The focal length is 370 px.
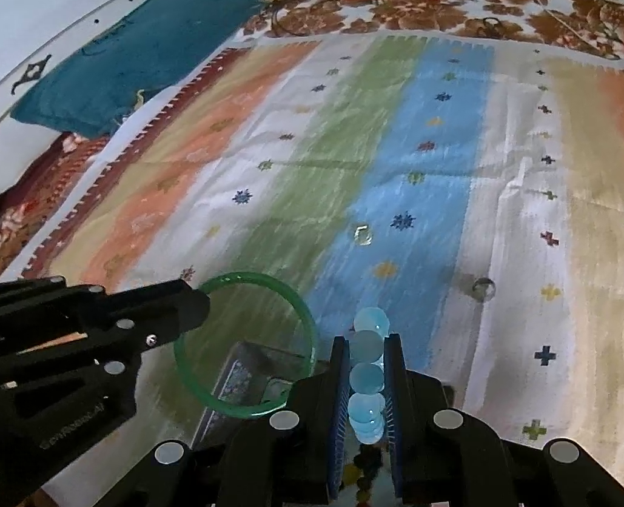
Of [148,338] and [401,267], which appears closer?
[148,338]

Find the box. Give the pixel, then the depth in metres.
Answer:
[246,380], 0.243 metres

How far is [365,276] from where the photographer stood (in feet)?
1.051

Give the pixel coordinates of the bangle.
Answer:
(246, 345)

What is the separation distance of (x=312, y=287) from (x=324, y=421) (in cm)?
24.6

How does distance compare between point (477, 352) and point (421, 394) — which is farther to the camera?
point (477, 352)

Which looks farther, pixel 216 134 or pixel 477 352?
pixel 216 134

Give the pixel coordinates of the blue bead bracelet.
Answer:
(366, 380)

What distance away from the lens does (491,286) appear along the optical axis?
0.276 metres

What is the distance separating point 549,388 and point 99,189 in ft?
2.138

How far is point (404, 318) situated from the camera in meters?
0.285

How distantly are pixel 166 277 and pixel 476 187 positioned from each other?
0.333 meters

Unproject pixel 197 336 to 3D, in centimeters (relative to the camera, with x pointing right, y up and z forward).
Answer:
(-10.3, -7.2, 31.5)

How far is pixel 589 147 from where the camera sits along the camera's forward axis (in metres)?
0.338

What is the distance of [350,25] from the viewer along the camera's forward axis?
2.304ft

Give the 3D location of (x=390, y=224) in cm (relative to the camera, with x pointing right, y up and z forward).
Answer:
(7.4, 2.8, 35.0)

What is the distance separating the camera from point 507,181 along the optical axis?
1.102 feet

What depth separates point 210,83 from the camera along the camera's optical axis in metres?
0.683

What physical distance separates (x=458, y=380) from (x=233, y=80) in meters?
0.648

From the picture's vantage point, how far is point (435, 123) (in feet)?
1.400
